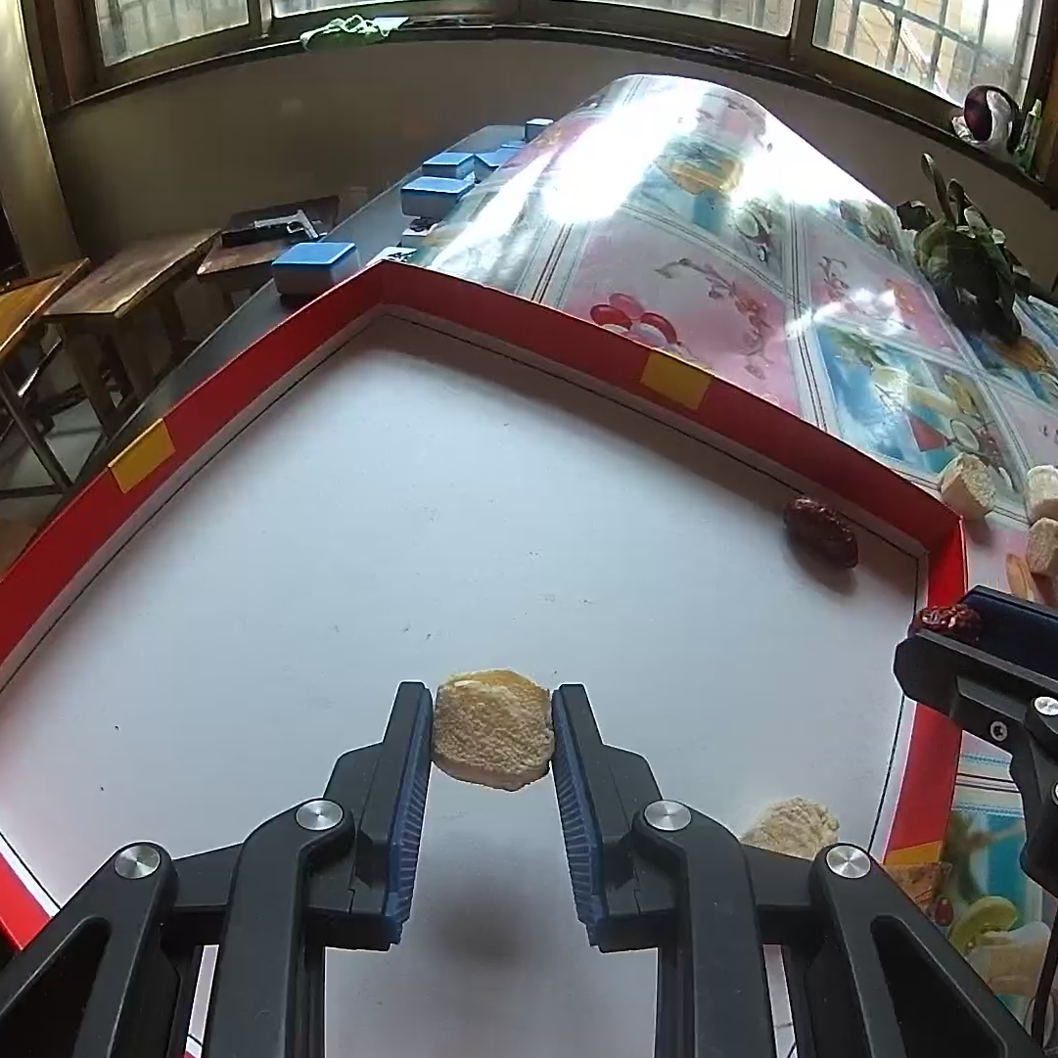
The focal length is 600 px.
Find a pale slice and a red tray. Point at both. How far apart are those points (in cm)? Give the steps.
Pale slice: at (492, 731), depth: about 11.6 cm
Red tray: at (654, 384), depth: about 21.5 cm
Difference across the image: about 11.8 cm
Depth difference = 21.5 - 11.6 = 9.9 cm
Distance = sqrt(difference across the image^2 + depth difference^2) = sqrt(11.8^2 + 9.9^2) = 15.4 cm
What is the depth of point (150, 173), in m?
1.19
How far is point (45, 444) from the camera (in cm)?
101.9
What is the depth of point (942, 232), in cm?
33.3
